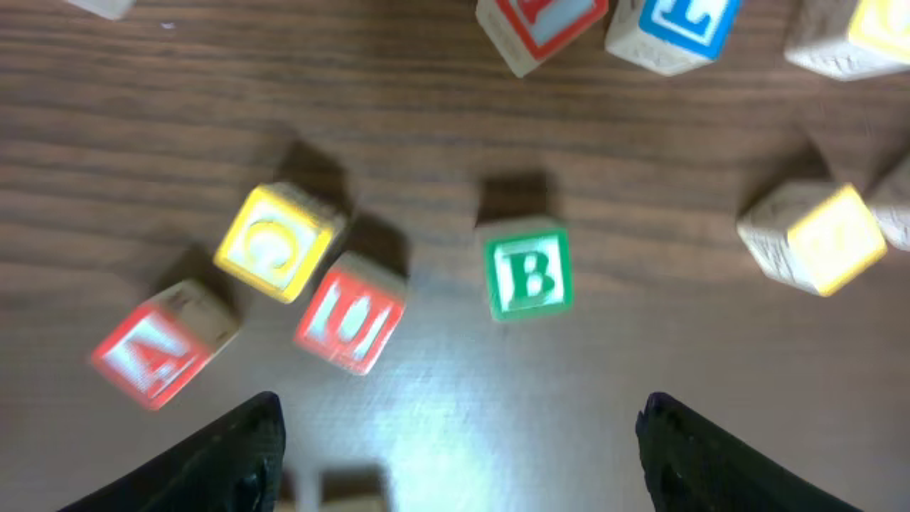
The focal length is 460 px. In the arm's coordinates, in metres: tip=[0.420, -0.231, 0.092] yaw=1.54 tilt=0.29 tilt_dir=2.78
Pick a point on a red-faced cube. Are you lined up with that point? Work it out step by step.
Red-faced cube: at (356, 312)
Spot straight below the gripper: (433, 293)
Offset right in the picture ≈ -0.028 m
Offset up in the picture ≈ 0.002 m
Picture right, in the arm's axes = (cos(yaw), sin(yaw)) = (cos(1.54), sin(1.54)) = (0.031, 1.000)
Picture up, in the arm's axes = (-sin(yaw), cos(yaw)) = (-1.000, 0.031)
Move = offset right × picture right + offset up × picture up = -0.028 × (0.031, 1.000) + 0.002 × (-1.000, 0.031) = (-0.003, -0.028) m
Goal = tip + move = (0.420, -0.231) + (-0.003, -0.028) = (0.417, -0.259) m
Length of the move = √((-0.003)² + (-0.028)²) = 0.028 m
Lined up (within 0.02 m)? 0.028 ≥ 0.02, so no
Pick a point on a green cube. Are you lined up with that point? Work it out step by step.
Green cube: at (526, 243)
Spot straight below the gripper: (433, 293)
Offset right in the picture ≈ 0.031 m
Offset up in the picture ≈ 0.026 m
Picture right, in the arm's axes = (cos(yaw), sin(yaw)) = (cos(1.54), sin(1.54)) = (0.031, 1.000)
Picture up, in the arm's axes = (-sin(yaw), cos(yaw)) = (-1.000, 0.031)
Move = offset right × picture right + offset up × picture up = 0.031 × (0.031, 1.000) + 0.026 × (-1.000, 0.031) = (-0.025, 0.032) m
Goal = tip + move = (0.420, -0.231) + (-0.025, 0.032) = (0.395, -0.199) m
Length of the move = √((-0.025)² + 0.032²) = 0.041 m
Lined up (within 0.02 m)? 0.041 ≥ 0.02, so no
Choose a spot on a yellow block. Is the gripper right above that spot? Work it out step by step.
Yellow block: at (835, 239)
Spot straight below the gripper: (433, 293)
Offset right in the picture ≈ 0.145 m
Offset up in the picture ≈ 0.027 m
Picture right, in the arm's axes = (cos(yaw), sin(yaw)) = (cos(1.54), sin(1.54)) = (0.031, 1.000)
Picture up, in the arm's axes = (-sin(yaw), cos(yaw)) = (-1.000, 0.031)
Move = offset right × picture right + offset up × picture up = 0.145 × (0.031, 1.000) + 0.027 × (-1.000, 0.031) = (-0.023, 0.146) m
Goal = tip + move = (0.420, -0.231) + (-0.023, 0.146) = (0.397, -0.085) m
Length of the move = √((-0.023)² + 0.146²) = 0.148 m
Lined up (within 0.02 m)? 0.148 ≥ 0.02, so no
